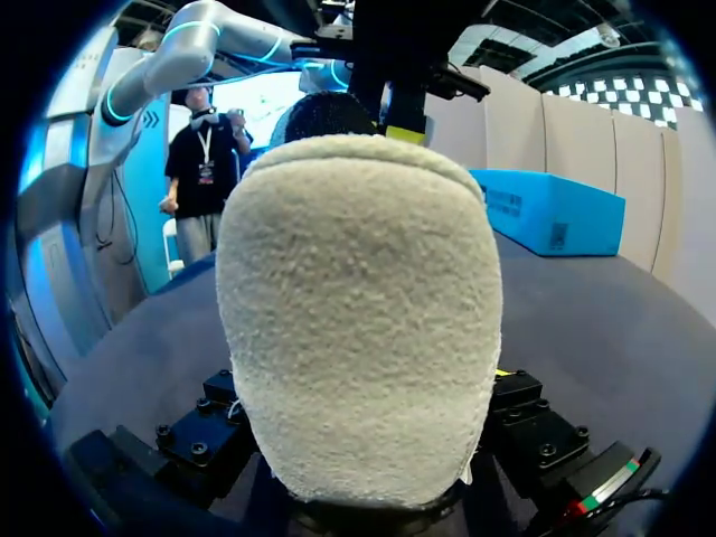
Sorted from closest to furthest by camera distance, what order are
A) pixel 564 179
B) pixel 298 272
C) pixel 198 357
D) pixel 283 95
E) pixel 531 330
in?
pixel 298 272 < pixel 198 357 < pixel 531 330 < pixel 564 179 < pixel 283 95

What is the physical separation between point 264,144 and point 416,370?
75.70 inches

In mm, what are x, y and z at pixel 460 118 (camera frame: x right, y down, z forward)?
(660, -1204, 1424)

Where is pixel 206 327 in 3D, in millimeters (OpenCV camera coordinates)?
(-167, 52, 187)

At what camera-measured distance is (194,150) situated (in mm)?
748

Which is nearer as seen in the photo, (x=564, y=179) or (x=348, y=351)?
(x=348, y=351)

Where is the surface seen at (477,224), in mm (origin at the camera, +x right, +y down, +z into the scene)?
(23, -11, 48)

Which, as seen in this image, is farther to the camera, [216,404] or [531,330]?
[531,330]

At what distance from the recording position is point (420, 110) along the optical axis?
4.39 inches

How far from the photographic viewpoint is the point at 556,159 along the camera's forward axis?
1.498m

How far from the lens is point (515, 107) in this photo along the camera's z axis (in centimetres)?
132.6

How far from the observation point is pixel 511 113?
1.345 meters

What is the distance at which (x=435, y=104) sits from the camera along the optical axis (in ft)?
4.693

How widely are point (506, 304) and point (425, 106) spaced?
185.4cm

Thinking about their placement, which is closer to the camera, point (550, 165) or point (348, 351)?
point (348, 351)

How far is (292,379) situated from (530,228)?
44.1 cm

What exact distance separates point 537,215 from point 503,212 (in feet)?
0.378

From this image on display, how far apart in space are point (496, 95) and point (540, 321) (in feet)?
6.517

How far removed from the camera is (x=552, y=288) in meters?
0.232

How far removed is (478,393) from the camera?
52 mm

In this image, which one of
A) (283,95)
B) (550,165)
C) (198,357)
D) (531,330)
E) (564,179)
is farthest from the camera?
(550,165)

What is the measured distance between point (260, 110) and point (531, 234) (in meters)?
1.890

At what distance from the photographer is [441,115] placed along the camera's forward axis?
145.9 cm
